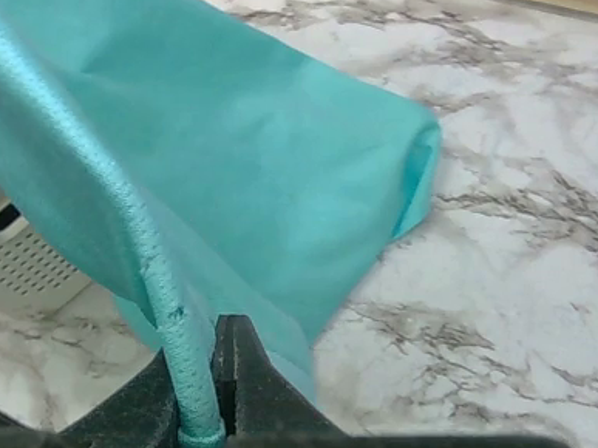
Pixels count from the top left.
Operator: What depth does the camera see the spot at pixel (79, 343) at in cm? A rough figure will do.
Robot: 52
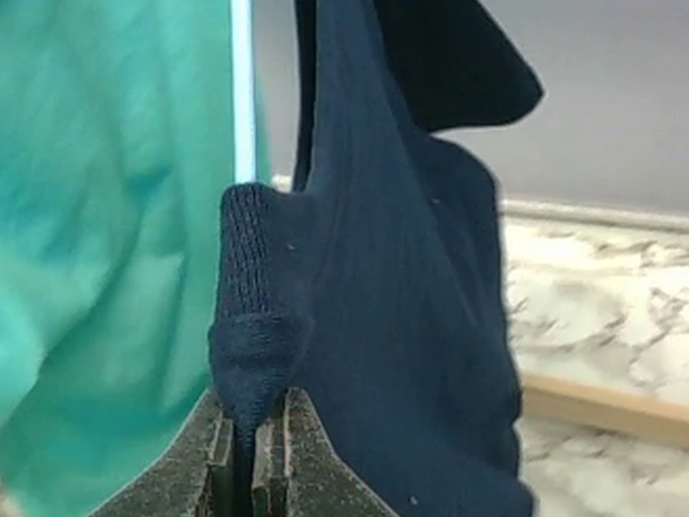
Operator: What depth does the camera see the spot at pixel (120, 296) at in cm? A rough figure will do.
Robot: 57
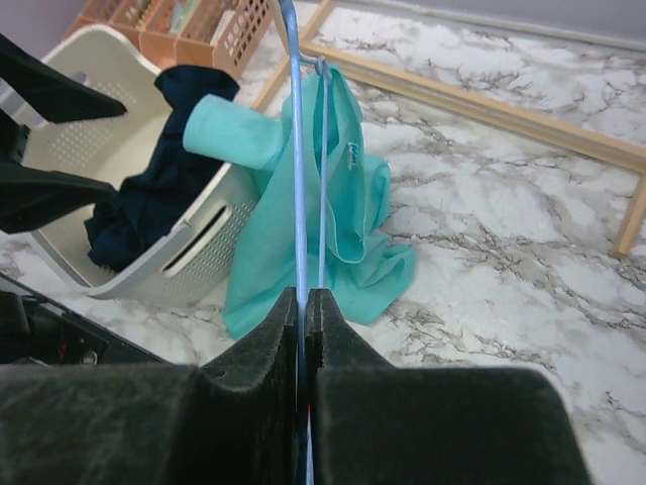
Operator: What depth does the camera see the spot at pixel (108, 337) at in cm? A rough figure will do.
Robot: 63
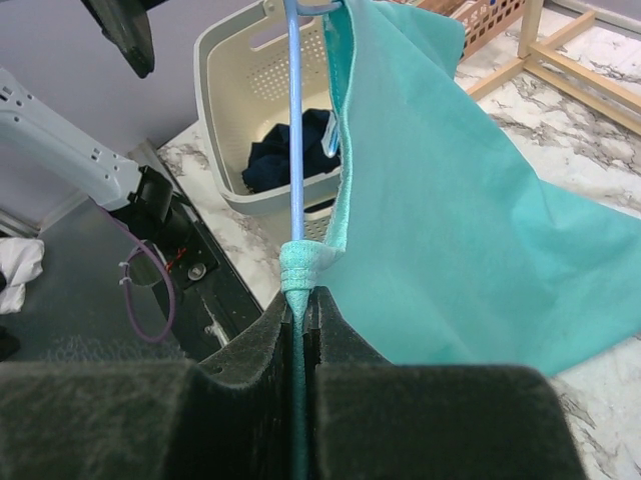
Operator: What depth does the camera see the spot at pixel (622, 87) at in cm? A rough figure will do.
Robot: 57
